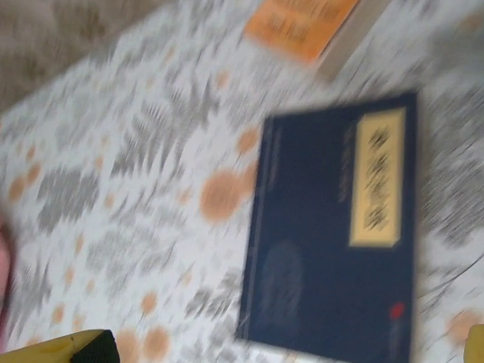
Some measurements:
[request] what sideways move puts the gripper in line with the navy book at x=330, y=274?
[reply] Right by 3.0 centimetres.
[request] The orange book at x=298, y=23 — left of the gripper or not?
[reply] No.
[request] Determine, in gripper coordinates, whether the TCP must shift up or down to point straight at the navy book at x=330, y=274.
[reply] Down.
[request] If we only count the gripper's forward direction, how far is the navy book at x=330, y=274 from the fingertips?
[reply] 12.9 centimetres.
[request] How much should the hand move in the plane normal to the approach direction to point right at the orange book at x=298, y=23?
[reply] Right by 1.1 centimetres, up by 8.7 centimetres.
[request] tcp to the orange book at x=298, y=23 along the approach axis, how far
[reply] 25.5 centimetres.
